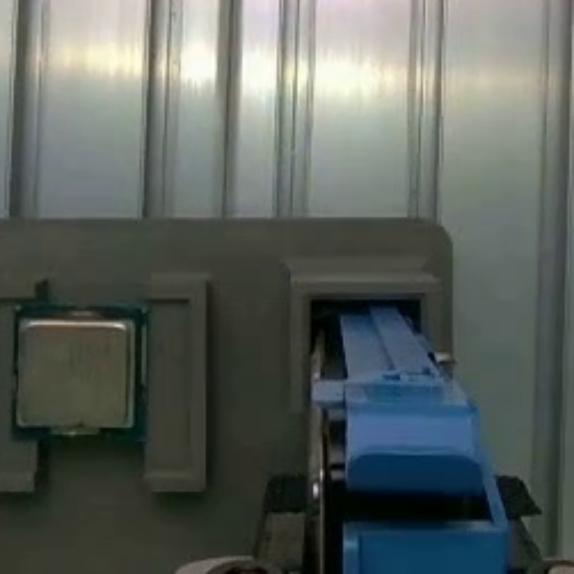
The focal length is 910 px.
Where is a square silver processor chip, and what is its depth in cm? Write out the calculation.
Location: (76, 360)
Endpoints: (17, 375), (136, 375)
Span in pixels = 136 - 17 = 119 px
Real span ≈ 3.3 cm
Depth = focal length × real span / span in pixels = 910 × 3.3 / 119 = 25.2 cm
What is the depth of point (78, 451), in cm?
26.0
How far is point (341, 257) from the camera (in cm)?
26.3
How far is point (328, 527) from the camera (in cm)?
12.7
